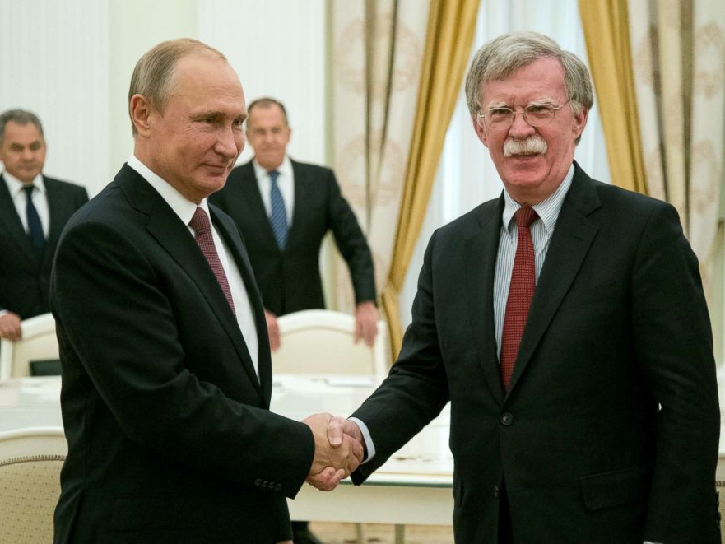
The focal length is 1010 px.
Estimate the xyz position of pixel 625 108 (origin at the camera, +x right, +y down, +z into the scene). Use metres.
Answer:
(1.49, -0.93, 5.73)

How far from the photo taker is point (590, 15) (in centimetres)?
570

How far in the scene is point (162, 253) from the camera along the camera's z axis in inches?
71.0

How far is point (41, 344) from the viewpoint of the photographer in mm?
3943

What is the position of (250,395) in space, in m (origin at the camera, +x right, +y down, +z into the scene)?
(-0.21, 0.23, 1.88)

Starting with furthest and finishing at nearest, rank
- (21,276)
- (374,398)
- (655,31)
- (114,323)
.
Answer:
(655,31), (21,276), (374,398), (114,323)

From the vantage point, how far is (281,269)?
4.86 meters

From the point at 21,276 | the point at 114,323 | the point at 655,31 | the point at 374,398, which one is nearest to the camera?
the point at 114,323

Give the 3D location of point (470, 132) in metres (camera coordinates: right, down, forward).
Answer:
(0.64, -0.82, 5.96)

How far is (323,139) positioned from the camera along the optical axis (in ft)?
19.1

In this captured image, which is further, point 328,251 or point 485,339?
point 328,251

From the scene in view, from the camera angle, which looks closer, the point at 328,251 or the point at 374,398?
the point at 374,398

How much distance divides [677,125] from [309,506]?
3.93 meters

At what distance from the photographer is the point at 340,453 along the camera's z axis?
213cm

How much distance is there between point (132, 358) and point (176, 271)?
0.18 meters

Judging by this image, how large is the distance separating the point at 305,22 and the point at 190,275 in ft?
13.8

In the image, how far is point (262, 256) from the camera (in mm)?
4846

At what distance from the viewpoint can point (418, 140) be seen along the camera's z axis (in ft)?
19.2

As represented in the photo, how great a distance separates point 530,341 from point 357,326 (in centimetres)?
223

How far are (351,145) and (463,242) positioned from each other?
3866mm

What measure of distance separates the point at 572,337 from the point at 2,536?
4.27 feet

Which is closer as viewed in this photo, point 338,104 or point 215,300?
point 215,300

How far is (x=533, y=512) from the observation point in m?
1.78
